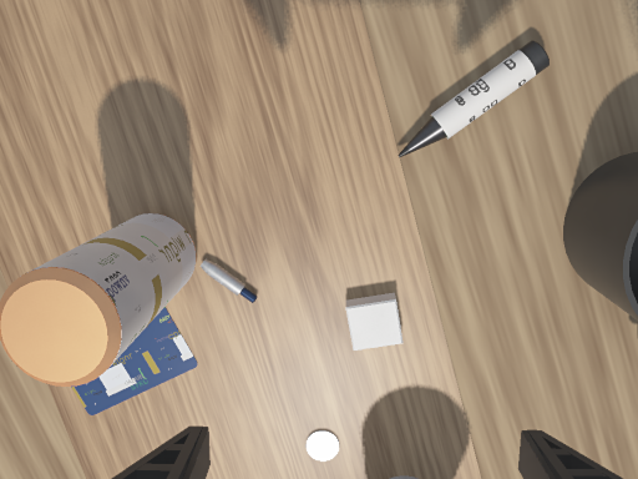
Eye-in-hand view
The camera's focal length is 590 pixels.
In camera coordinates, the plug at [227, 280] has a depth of 366 millimetres.
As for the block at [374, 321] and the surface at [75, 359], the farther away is the block at [374, 321].
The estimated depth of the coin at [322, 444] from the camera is 396 millimetres.
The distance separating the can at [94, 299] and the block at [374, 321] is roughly 176 millimetres.
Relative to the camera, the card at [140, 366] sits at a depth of 391 millimetres.
